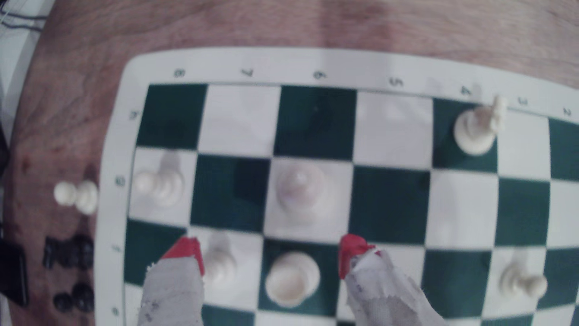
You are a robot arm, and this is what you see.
Q: Is the spot at pixel (251,116) more in the foreground than the cream pawn located at (292,278)? Yes or no? Answer "N/A" if you can't see it.
A: No.
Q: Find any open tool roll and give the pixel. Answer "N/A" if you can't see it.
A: N/A
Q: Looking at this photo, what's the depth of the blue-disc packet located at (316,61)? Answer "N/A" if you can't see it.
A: N/A
